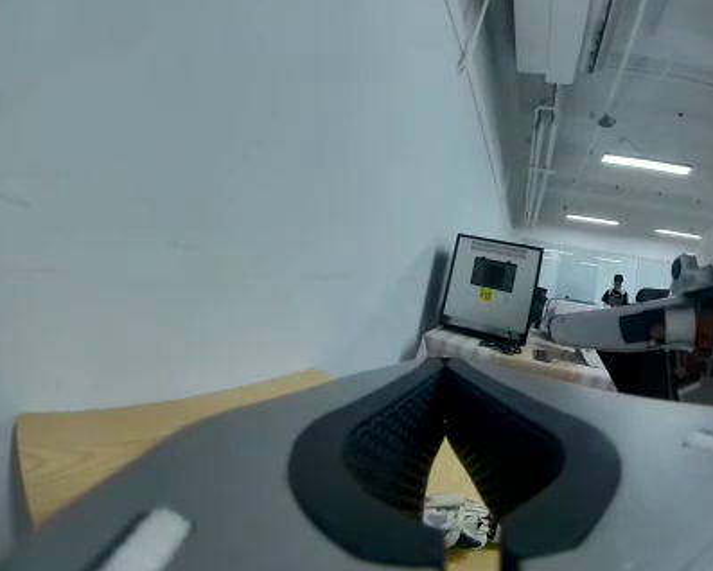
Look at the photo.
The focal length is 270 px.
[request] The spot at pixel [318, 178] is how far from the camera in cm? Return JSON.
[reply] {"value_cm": 58.9}
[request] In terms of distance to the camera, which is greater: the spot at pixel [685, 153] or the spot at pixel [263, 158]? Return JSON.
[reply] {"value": "spot at pixel [685, 153]"}
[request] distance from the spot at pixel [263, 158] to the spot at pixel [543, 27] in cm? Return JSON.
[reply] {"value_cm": 200.1}
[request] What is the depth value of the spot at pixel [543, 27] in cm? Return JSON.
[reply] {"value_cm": 95.0}
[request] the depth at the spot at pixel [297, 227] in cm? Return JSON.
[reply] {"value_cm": 58.6}
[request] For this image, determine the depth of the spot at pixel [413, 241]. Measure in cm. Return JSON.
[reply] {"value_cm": 106.0}
